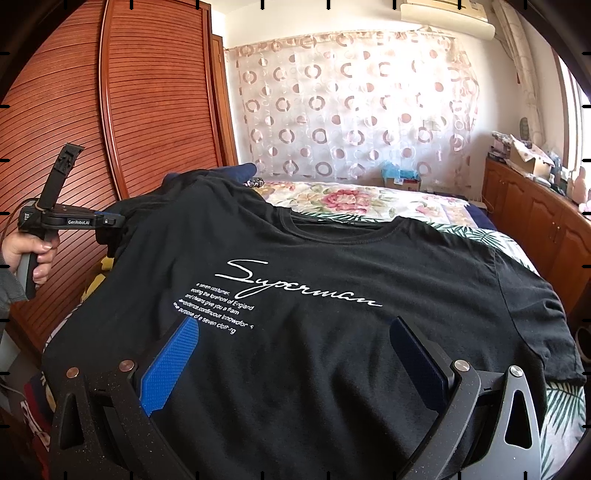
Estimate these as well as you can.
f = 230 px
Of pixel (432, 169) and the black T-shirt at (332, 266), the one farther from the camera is pixel (432, 169).
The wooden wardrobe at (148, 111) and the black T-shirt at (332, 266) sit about 1.04 m from each other.
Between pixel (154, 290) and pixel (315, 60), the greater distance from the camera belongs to pixel (315, 60).
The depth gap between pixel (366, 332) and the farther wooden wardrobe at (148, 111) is 0.52 m.
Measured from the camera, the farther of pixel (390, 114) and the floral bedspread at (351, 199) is pixel (390, 114).
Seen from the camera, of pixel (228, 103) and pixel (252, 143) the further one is pixel (252, 143).
